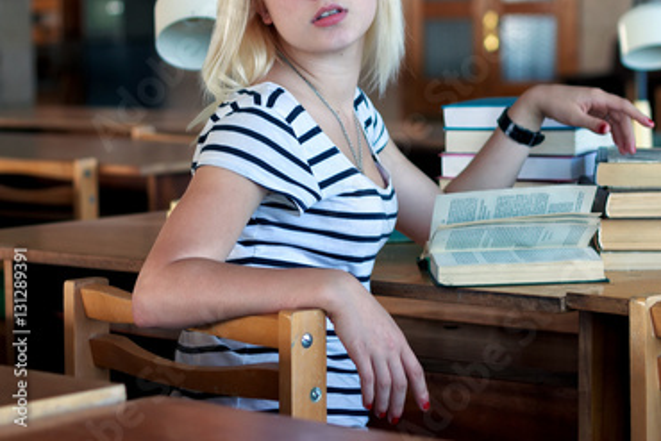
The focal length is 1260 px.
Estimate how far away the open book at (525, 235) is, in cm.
170.1
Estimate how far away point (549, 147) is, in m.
2.068
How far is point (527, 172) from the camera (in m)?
2.068
